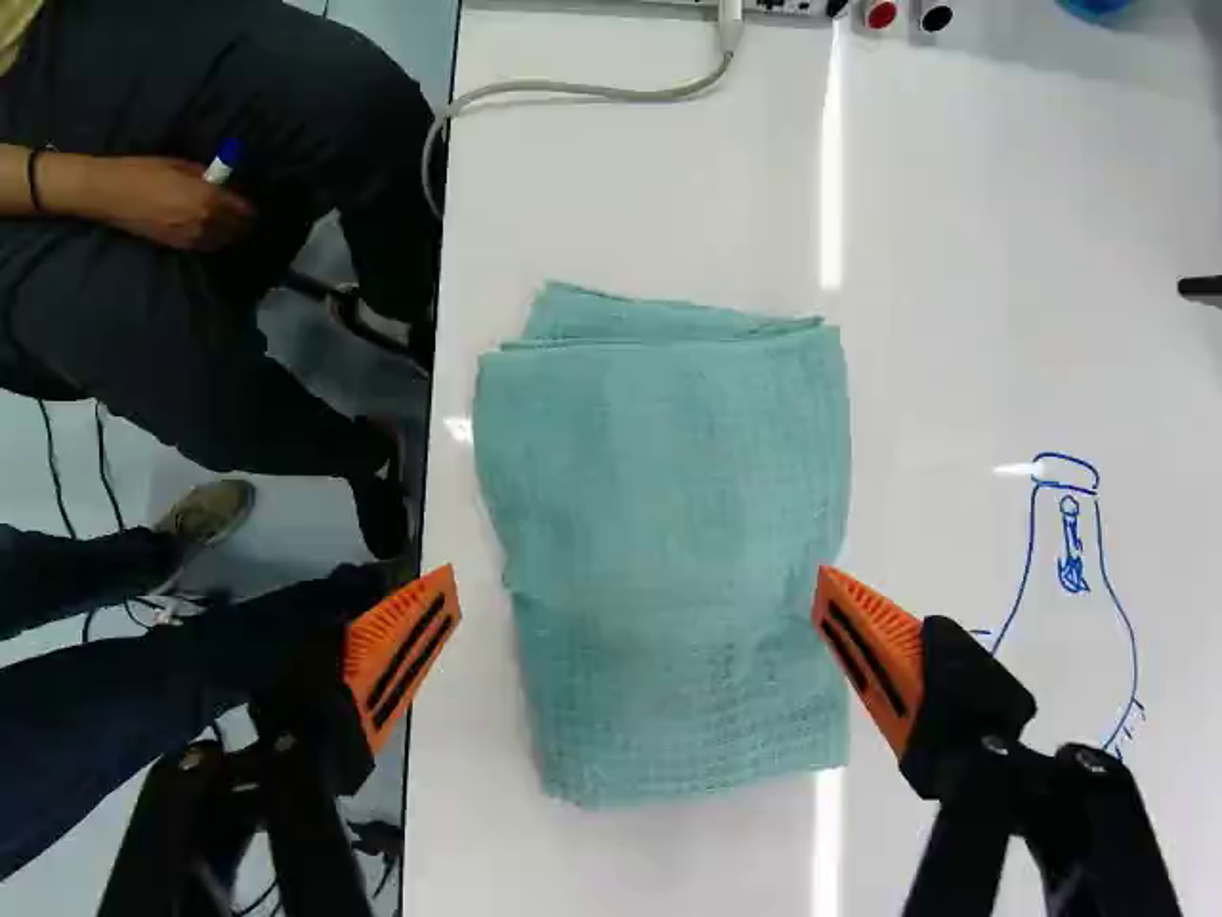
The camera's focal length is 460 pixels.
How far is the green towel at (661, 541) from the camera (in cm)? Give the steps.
True span ≈ 24.3 cm
Endpoints: (661, 302), (661, 797)
Apparent span = 797 − 302 = 495 px
Depth = focal length × true span ÷ apparent span = 460 × 24.3 ÷ 495 = 22.6 cm
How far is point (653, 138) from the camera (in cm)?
25.8
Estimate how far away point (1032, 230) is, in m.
0.267
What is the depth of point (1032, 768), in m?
0.101
